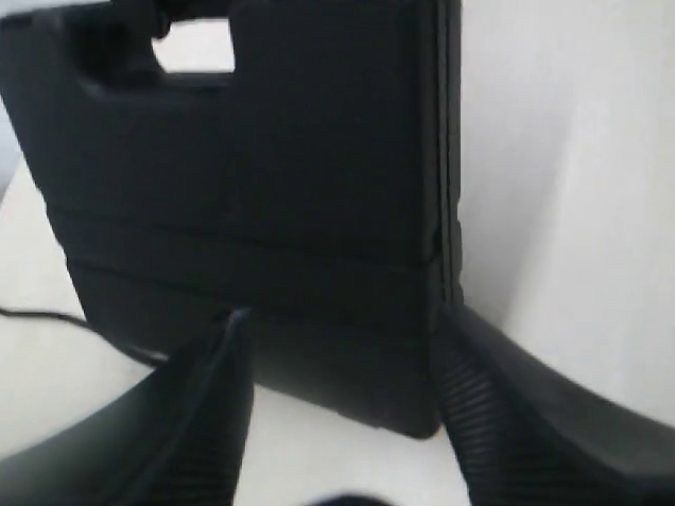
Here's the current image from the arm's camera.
**Question:** What's the camera depth reading for pixel <430, 473>?
(1) 0.424 meters
(2) 0.295 meters
(3) 0.205 meters
(4) 0.143 meters
**Answer:** 2

**Question:** I want the one farther from the camera, pixel <533, 288> or pixel <385, 96>.
(1) pixel <385, 96>
(2) pixel <533, 288>
**Answer:** 2

**Question:** Say the depth of pixel <659, 246>.
(1) 0.134 meters
(2) 0.282 meters
**Answer:** 2

**Question:** Range to pixel <376, 308>?
(1) 0.252 meters
(2) 0.095 meters
(3) 0.059 meters
(4) 0.155 meters
**Answer:** 1

**Question:** Straight-line distance, pixel <69, 107> to pixel <533, 288>?
(1) 0.408 meters
(2) 0.190 meters
(3) 0.278 meters
**Answer:** 3

**Question:** Determine whether pixel <187, 191> is positioned at a distance of less than 0.1 meters from the camera.
(1) Yes
(2) No
**Answer:** 2

**Question:** how far is pixel <376, 308> from pixel <385, 96> in real life
(1) 0.010 meters
(2) 0.022 meters
(3) 0.102 meters
(4) 0.047 meters
**Answer:** 3

